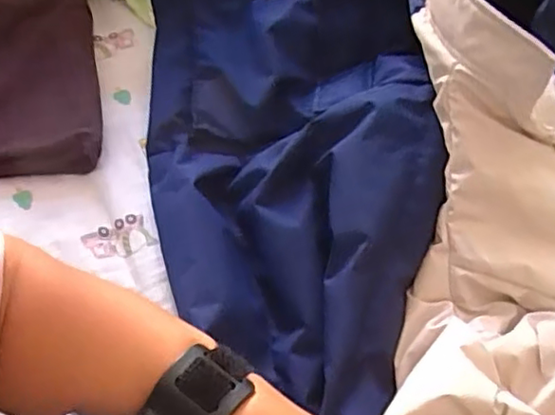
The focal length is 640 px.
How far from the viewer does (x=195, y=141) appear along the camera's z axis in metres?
0.65

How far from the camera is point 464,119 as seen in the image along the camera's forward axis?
52.2 centimetres

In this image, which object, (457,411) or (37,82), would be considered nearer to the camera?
(457,411)

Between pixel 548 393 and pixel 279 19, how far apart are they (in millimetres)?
446

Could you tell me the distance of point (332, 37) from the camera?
0.66m

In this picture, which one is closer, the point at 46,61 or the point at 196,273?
the point at 196,273

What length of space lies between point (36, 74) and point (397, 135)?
37.0 cm

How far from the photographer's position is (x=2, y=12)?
0.69 metres

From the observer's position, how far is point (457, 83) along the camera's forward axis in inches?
20.54

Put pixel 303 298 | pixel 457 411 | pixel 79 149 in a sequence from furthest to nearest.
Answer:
pixel 79 149 → pixel 303 298 → pixel 457 411

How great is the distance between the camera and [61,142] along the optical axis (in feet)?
2.02

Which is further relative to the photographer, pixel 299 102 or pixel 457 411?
pixel 299 102

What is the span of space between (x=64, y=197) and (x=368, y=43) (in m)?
0.34

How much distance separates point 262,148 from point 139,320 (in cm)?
34.0

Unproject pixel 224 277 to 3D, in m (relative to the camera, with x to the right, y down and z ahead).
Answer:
(-0.045, 0.059, 0.538)

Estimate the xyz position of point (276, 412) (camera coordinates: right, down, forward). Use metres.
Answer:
(-0.001, 0.093, 0.289)

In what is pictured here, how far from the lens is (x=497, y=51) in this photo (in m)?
0.48

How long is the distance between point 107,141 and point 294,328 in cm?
28.9

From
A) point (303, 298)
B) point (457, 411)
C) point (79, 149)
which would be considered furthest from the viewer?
point (79, 149)

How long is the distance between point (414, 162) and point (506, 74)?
9.7cm

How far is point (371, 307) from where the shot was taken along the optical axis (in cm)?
50.2

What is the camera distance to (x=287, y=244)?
1.801ft

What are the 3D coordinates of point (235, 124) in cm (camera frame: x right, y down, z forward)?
(-4.2, -8.3, 64.8)
